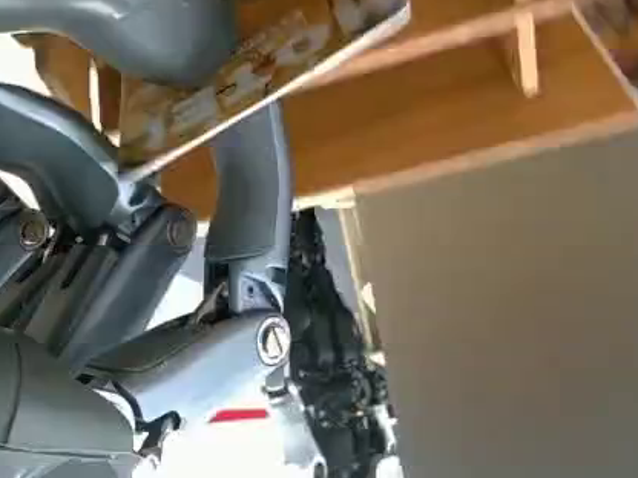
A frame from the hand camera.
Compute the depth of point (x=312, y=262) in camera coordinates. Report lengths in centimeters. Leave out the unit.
231.3
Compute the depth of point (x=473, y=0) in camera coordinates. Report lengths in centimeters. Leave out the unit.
14.3
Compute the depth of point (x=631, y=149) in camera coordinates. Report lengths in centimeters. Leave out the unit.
30.3
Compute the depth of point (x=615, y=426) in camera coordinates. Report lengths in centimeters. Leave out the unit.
25.7
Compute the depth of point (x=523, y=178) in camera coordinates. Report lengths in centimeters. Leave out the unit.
30.9
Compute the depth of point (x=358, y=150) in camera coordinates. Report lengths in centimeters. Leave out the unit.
17.2
